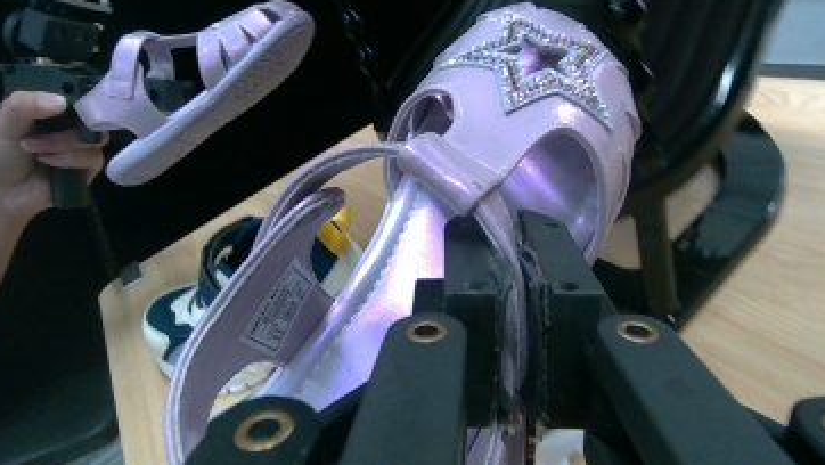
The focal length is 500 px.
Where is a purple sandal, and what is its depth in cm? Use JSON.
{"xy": [254, 46], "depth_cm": 33.0}
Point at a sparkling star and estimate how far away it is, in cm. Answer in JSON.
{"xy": [543, 62], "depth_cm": 15.8}
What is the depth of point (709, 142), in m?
0.217
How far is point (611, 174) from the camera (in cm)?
15.0
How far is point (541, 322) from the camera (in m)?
0.080
